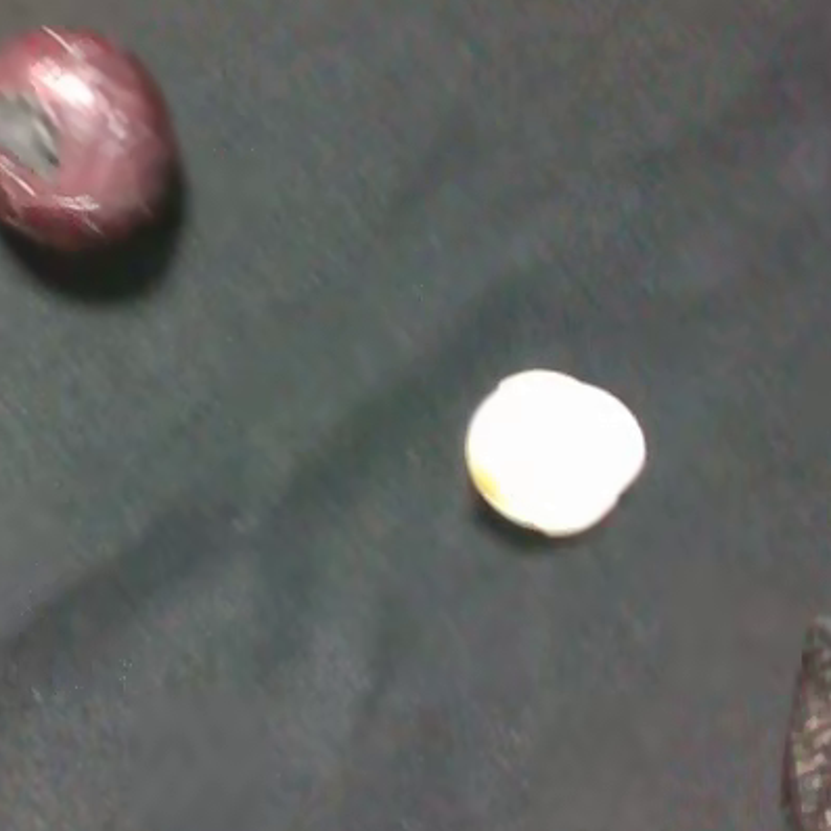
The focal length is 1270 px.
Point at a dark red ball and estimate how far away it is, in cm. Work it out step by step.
Pixel: (68, 135)
Edges: (17, 231), (122, 50)
Apparent span = √((122 − 17)² + (231 − 50)²) = 209 px
Real span ≈ 5.7 cm
Distance from the camera = focal length × real span ÷ apparent span = 1270 × 5.7 ÷ 209 = 34.6 cm
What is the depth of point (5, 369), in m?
0.387
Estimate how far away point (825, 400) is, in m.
0.425
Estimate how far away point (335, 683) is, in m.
0.402
